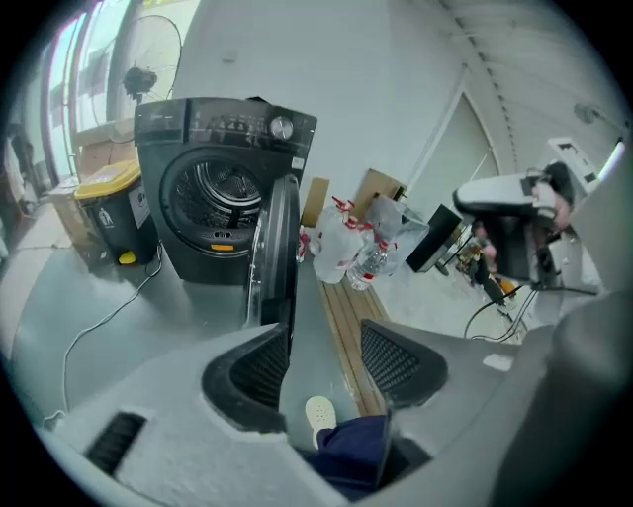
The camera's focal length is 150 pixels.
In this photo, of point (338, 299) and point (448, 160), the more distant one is point (448, 160).
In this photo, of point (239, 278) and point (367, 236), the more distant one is point (367, 236).
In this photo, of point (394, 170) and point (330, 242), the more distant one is point (394, 170).
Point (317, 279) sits 116.8 cm from the camera.
